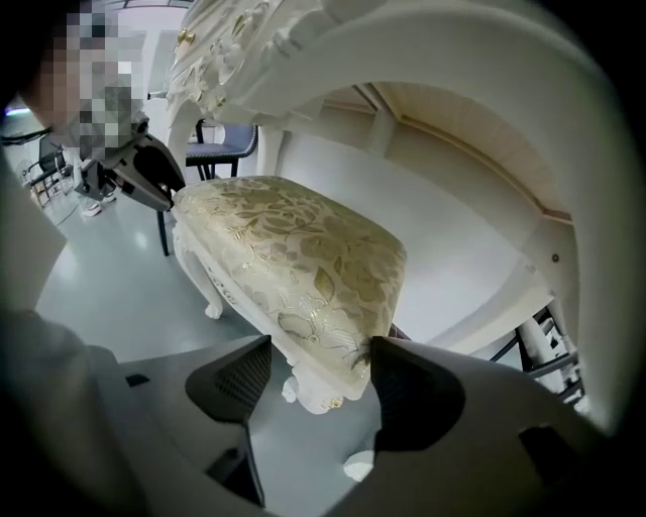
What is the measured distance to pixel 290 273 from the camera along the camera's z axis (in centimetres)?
10.1

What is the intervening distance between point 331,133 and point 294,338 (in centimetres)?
54.9

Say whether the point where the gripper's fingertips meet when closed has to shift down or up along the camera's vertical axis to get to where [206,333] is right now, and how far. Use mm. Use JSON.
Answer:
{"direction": "down", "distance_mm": 175}

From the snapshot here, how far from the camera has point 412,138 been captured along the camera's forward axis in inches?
10.86

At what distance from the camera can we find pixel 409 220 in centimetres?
38.1

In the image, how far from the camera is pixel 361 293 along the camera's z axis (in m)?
0.107

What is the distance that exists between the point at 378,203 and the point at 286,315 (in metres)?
0.428

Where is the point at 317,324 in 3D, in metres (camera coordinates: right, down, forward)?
(-0.003, 0.040, 0.090)

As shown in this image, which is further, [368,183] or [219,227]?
[368,183]

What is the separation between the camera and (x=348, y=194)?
46.7cm

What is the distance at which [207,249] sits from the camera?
0.108m

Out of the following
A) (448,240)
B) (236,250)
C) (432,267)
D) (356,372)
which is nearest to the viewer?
(356,372)

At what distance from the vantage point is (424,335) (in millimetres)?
454

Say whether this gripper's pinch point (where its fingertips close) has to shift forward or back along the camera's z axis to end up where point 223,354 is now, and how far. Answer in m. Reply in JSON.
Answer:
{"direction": "back", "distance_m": 0.051}

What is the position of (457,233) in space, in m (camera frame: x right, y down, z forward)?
(0.347, -0.068, 0.310)

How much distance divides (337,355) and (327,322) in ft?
0.071

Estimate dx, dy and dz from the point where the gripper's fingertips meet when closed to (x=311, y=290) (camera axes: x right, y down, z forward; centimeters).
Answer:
(0.0, -3.3, -0.8)

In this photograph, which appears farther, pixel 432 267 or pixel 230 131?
pixel 230 131

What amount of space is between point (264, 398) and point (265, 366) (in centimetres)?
39.6

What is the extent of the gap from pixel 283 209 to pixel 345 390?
15.3 cm

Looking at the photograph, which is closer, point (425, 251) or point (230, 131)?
point (425, 251)

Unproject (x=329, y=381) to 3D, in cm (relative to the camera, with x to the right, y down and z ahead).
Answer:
(0.5, 7.6, 8.2)

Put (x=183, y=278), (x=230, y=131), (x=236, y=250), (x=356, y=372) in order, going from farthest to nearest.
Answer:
(x=230, y=131) → (x=183, y=278) → (x=236, y=250) → (x=356, y=372)

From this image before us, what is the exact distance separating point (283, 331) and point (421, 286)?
47.1 centimetres

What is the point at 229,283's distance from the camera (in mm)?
102

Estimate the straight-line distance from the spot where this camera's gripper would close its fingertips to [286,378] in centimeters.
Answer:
38.7

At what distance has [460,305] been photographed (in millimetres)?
353
